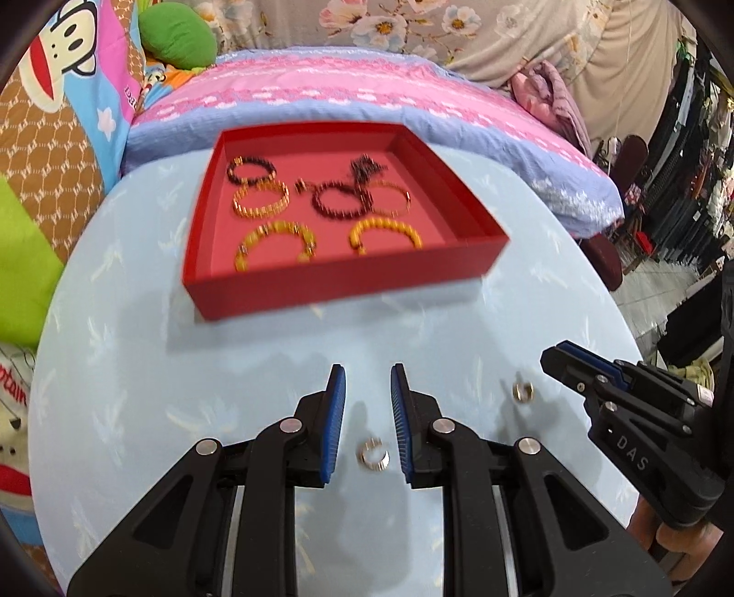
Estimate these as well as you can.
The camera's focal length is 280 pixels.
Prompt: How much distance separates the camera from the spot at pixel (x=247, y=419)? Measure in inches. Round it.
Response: 6

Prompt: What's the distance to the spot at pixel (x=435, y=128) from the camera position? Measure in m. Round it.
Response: 0.42

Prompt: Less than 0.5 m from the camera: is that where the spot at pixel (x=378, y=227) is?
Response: yes

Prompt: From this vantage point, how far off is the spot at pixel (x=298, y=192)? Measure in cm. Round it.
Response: 28

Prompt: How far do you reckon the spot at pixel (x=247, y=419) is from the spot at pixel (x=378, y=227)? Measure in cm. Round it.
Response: 20

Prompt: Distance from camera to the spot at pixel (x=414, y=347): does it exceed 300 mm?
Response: no

